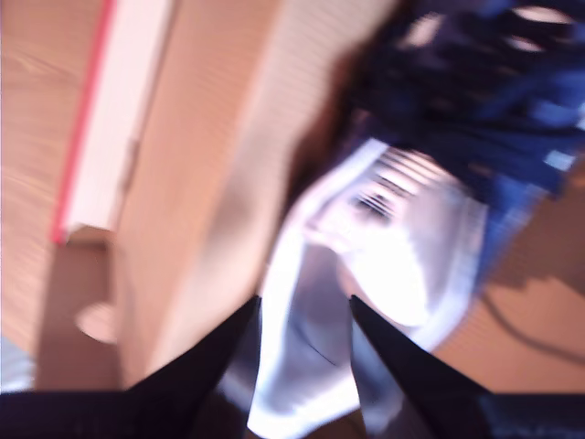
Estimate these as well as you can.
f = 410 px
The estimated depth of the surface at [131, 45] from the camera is 11.8 inches.
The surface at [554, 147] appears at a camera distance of 5.3 inches.
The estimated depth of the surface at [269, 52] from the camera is 5.5 inches.
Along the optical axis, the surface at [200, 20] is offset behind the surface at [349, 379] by 1.8 inches.
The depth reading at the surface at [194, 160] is 7.0 inches.
